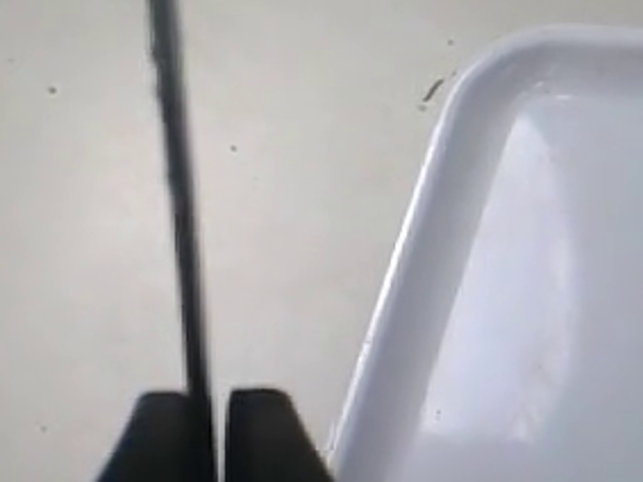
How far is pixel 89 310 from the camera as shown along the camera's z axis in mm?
339

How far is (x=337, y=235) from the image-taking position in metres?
0.314

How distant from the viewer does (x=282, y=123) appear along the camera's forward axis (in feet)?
1.097

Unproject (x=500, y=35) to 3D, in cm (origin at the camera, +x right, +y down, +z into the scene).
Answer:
(5.0, -5.8, 31.6)

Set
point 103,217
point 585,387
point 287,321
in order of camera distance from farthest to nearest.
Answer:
point 103,217
point 287,321
point 585,387

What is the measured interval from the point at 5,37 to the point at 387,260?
17.6 cm

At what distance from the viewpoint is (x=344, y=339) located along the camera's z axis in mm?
302

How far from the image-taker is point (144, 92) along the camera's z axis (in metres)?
0.360

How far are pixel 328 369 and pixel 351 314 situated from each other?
1.6 centimetres

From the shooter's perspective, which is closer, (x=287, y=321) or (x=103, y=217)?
(x=287, y=321)

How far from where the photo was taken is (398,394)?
293 millimetres

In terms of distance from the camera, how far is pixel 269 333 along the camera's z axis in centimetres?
31.2

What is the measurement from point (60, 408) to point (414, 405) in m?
0.109

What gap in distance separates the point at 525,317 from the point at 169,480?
200 mm

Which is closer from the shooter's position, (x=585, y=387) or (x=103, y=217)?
(x=585, y=387)

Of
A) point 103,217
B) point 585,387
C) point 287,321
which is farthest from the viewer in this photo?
point 103,217

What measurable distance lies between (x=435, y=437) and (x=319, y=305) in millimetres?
48

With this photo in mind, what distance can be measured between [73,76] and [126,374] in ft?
0.361

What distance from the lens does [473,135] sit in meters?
0.310

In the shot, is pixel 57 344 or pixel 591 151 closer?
pixel 591 151

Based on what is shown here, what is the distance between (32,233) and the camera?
1.174ft

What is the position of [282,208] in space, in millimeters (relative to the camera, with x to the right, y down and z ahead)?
(-11, -10, 324)

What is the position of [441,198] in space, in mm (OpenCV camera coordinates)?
(32, -12, 307)
